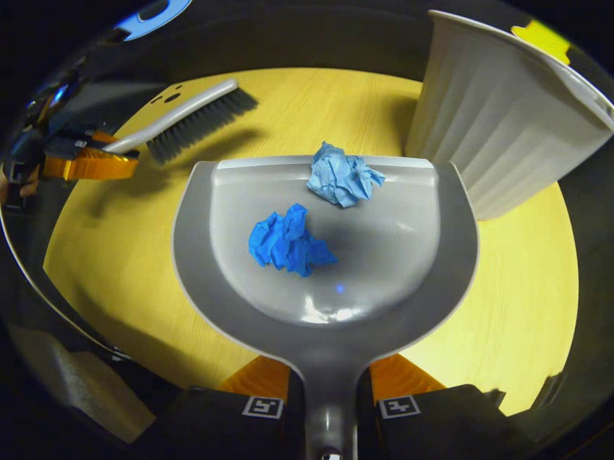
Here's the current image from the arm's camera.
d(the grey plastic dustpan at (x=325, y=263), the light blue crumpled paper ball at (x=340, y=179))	0.070 metres
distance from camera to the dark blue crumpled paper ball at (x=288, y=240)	0.165 metres
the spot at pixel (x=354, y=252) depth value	0.164 metres
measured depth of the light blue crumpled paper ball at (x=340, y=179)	0.165 metres
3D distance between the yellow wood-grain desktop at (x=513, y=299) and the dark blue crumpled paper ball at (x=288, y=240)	0.240 metres
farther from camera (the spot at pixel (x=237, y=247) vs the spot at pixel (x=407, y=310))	the spot at pixel (x=237, y=247)
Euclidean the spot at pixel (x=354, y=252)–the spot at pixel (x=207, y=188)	0.132 metres
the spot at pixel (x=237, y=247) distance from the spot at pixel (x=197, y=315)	0.094 metres
